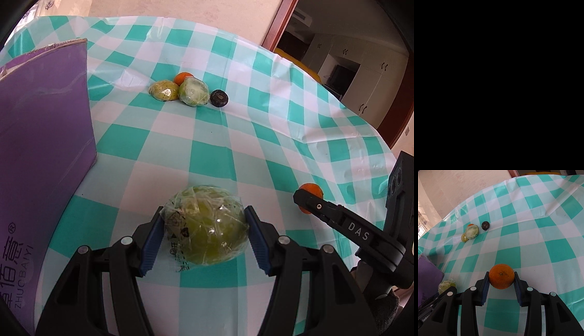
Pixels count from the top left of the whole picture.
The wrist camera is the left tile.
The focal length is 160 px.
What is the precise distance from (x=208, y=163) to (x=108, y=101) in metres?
0.199

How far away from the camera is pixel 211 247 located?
8.4cm

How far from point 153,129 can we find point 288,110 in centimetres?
33.5

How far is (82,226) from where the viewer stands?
0.094 metres

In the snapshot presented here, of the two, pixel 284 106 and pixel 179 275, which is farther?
pixel 284 106

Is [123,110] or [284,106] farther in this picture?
[284,106]

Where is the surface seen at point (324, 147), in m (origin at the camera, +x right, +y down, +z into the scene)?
(0.295, -0.056, 0.314)

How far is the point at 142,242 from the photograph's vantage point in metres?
0.072

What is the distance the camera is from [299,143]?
33.0 cm

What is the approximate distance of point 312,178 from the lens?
0.248 meters

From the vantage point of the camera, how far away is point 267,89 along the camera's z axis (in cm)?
34.4

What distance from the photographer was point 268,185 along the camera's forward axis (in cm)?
19.4

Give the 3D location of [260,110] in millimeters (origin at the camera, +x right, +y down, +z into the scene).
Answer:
(128, -140, 342)

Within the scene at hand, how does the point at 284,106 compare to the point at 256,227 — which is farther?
the point at 284,106

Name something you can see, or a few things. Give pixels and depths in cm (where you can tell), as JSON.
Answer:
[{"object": "wrapped pale green fruit", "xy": [194, 92], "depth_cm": 25.1}, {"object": "purple cardboard box", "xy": [39, 155]}, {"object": "wrapped yellow-green fruit", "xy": [163, 90], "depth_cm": 24.8}, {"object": "small orange", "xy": [182, 77], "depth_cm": 26.7}, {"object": "dark round fruit", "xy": [219, 98], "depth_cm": 29.4}]

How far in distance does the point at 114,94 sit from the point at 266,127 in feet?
1.012

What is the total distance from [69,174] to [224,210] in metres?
0.123

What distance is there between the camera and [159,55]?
0.937 feet
